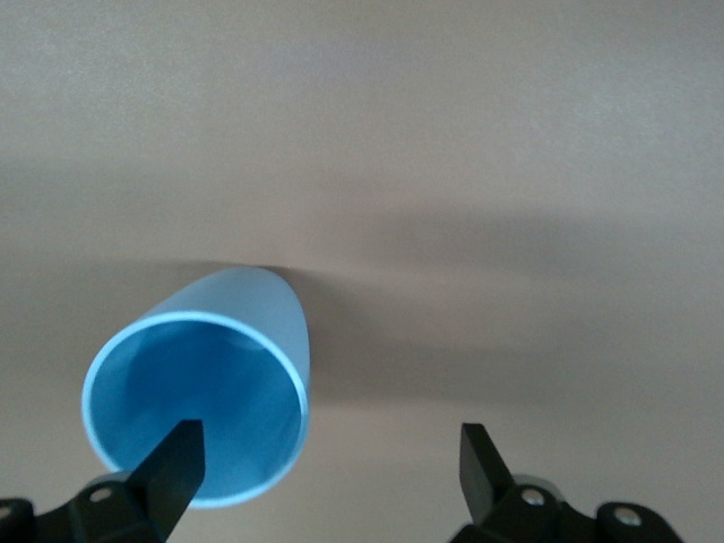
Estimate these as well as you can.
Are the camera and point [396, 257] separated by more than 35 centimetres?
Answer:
no
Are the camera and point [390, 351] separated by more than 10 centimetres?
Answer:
yes
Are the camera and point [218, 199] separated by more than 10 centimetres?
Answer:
yes
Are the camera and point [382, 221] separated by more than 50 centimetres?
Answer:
no
